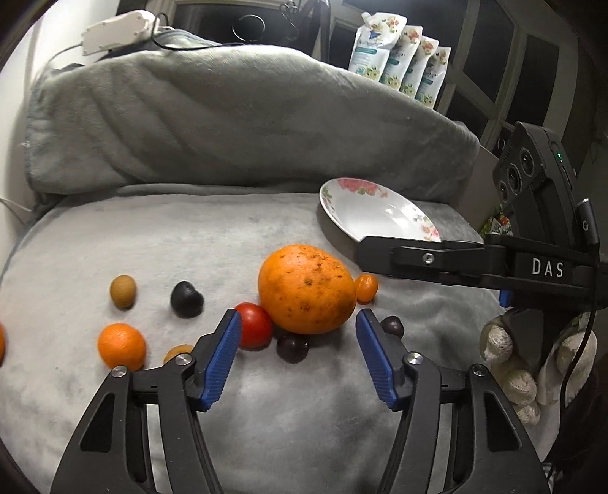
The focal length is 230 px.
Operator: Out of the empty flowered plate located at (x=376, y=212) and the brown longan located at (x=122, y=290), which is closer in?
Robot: The brown longan
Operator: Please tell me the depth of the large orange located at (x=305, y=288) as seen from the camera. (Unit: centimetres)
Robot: 14.5 centimetres
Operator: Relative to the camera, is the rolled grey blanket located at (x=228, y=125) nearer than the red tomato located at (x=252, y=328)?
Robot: No
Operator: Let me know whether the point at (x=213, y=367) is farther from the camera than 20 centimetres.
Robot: No
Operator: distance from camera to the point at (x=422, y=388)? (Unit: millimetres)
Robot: 58 millimetres
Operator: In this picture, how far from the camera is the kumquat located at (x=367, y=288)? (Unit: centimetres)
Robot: 20.8 centimetres
